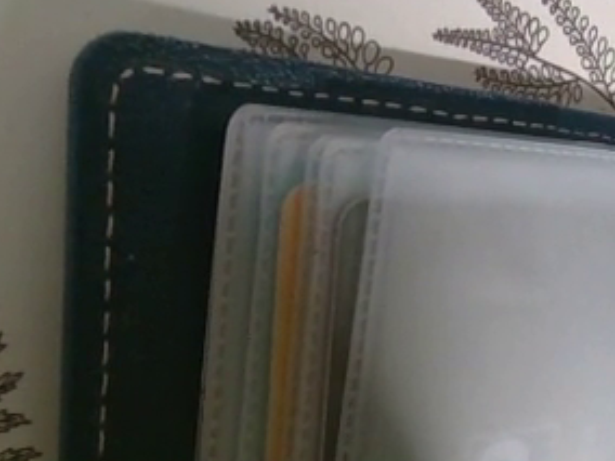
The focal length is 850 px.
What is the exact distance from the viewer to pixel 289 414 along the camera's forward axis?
0.087 metres

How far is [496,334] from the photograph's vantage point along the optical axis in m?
0.097

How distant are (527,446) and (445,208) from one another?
1.35 inches

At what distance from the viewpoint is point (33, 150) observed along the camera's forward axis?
8.2 centimetres

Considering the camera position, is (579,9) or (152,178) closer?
(152,178)

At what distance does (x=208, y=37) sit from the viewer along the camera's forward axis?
89 mm

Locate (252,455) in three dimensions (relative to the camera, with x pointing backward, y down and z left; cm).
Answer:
(-8.7, 2.3, 0.6)

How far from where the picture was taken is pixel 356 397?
90 millimetres

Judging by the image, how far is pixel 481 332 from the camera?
0.096m

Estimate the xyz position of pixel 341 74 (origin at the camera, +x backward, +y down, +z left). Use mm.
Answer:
(-93, -17, -4)

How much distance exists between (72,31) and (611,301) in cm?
7.1

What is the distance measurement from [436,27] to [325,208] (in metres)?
0.030

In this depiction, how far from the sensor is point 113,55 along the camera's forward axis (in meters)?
0.080

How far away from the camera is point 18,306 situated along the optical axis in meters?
0.083

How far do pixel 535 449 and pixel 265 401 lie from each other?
0.039 metres

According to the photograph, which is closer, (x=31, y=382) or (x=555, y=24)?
(x=31, y=382)

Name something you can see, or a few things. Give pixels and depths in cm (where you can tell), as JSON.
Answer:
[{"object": "orange card", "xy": [286, 349], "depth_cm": 8.6}, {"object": "clear sleeves", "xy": [590, 382]}]
